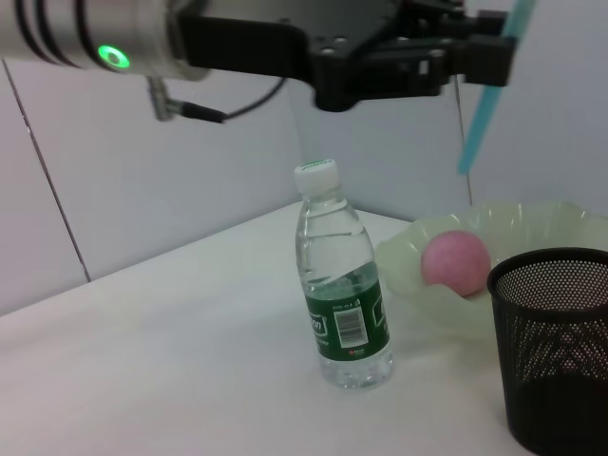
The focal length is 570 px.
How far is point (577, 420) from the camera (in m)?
0.327
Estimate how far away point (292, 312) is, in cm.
60.7
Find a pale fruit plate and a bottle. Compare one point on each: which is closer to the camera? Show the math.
Pale fruit plate: pixel (511, 228), depth: about 58.4 cm
Bottle: pixel (334, 249), depth: about 41.9 cm
Comparison: 41.9 < 58.4
Closer to the camera: bottle
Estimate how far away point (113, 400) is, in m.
0.519
